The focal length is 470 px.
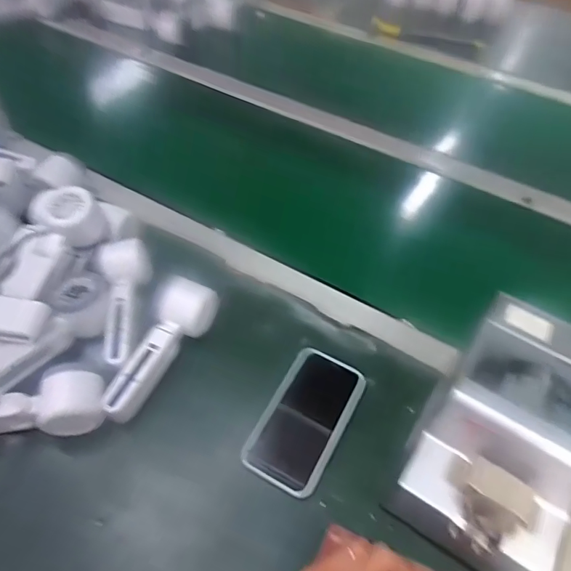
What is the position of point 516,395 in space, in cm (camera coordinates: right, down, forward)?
(19.0, 9.1, 38.8)

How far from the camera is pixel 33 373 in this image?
0.454m

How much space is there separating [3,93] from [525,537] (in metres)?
0.839

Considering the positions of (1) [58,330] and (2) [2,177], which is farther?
(2) [2,177]

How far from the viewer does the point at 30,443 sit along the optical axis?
0.433 metres

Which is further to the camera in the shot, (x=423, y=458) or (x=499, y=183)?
(x=499, y=183)

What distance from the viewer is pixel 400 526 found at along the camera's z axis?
0.428 metres

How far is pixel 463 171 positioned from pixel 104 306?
0.697 metres

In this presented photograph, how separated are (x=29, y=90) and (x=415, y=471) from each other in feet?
2.716

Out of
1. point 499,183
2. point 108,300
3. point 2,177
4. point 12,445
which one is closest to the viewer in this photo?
point 12,445

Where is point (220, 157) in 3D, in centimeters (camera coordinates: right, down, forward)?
(-14.2, -28.0, 102.7)

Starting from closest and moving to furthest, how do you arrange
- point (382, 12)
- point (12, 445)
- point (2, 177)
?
point (12, 445) < point (2, 177) < point (382, 12)

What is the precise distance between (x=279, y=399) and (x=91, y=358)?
0.661ft

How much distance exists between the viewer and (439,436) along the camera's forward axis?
38.9 cm

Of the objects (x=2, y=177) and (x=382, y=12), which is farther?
(x=382, y=12)

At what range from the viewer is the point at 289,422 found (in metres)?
0.472

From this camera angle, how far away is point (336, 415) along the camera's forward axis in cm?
47.9

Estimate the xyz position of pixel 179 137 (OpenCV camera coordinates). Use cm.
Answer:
(-22.8, -31.7, 101.0)

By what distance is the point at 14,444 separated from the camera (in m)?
0.434

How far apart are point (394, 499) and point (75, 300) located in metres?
0.369

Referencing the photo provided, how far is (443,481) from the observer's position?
0.374 m

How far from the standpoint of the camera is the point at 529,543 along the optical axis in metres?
0.351

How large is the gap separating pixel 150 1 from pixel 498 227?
2.687 feet
